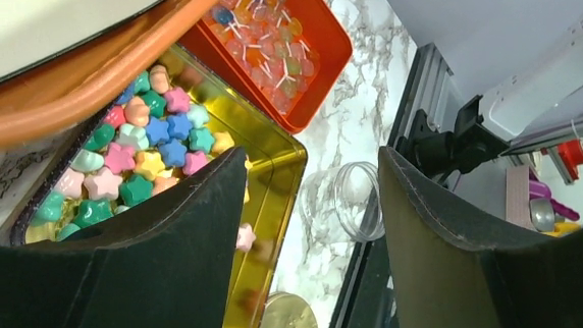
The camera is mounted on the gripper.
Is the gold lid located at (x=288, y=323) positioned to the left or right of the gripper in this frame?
Left.

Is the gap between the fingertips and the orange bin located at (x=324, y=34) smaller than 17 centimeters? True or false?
False.

